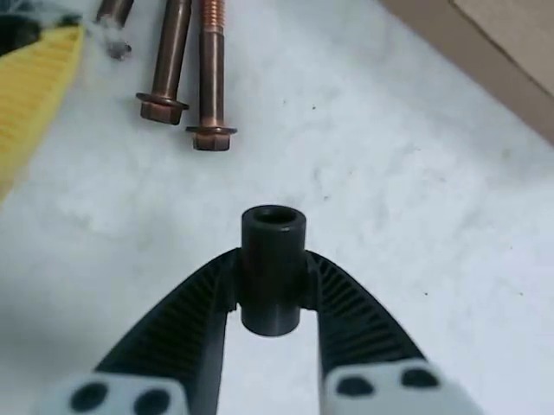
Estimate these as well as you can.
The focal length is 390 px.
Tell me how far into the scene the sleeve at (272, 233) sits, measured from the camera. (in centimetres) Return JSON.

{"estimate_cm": 11.1}

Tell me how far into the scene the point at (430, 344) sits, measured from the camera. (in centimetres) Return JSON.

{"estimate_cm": 20.2}

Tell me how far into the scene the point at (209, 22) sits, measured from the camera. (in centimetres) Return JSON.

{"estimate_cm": 14.9}

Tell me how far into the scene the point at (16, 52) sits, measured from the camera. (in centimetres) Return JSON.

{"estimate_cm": 9.8}

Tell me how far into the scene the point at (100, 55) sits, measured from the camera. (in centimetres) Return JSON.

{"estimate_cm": 15.8}

